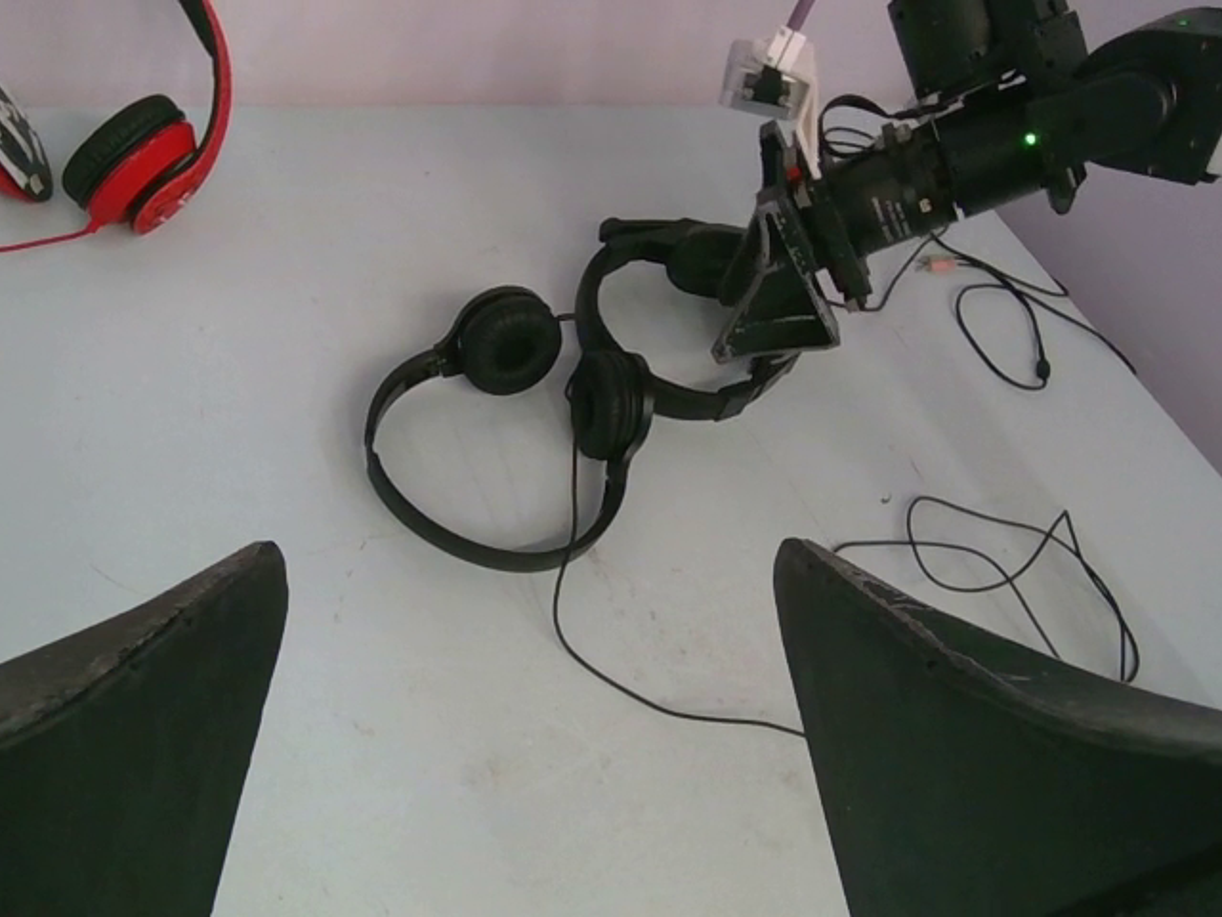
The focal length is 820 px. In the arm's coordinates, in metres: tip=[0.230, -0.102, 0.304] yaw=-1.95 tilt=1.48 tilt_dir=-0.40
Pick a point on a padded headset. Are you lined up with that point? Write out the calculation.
Padded headset: at (501, 344)
Where the gripper would land if lowered vertically: (385, 840)
Error right in the picture ≈ 0.037 m
Error up in the picture ≈ 0.277 m
Picture right, in the arm's axes = (cos(yaw), sin(yaw)) = (cos(-1.95), sin(-1.95)) = (-0.370, -0.929)
Picture up, in the arm's axes = (-sin(yaw), cos(yaw)) = (0.929, -0.370)
Move = error right × picture right + error up × picture up = 0.037 × (-0.370, -0.929) + 0.277 × (0.929, -0.370) = (0.244, -0.137) m
Goal = tip + move = (0.230, -0.102) + (0.244, -0.137) = (0.474, -0.239) m
Distance to move = √(0.244² + (-0.137)²) = 0.280 m
Lined up (within 0.02 m)? 0.280 ≥ 0.02, so no
